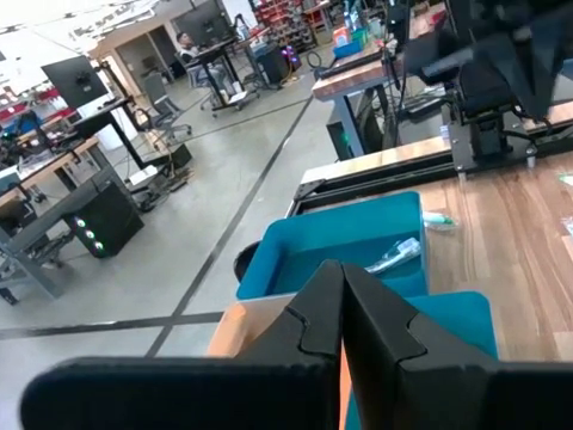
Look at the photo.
What distance is the spot at pixel (x=250, y=287) from the camera at?
0.57 m
which of the spot at pixel (x=72, y=25) and the spot at pixel (x=177, y=72) does the camera see from farther away
The spot at pixel (x=177, y=72)
What distance separates the spot at pixel (x=257, y=116) from the camera?
5.45 m
From where the camera sits, does the spot at pixel (x=365, y=26) lie nearer than the spot at pixel (x=72, y=19)?
Yes
Depth to the spot at pixel (x=244, y=103), please.
6.35 m
What's the distance between the spot at pixel (x=250, y=287) and the spot at pixel (x=72, y=25)?
5.98 m
How far does the spot at pixel (x=365, y=26) sit from the spot at pixel (x=72, y=19)?
4.68 m
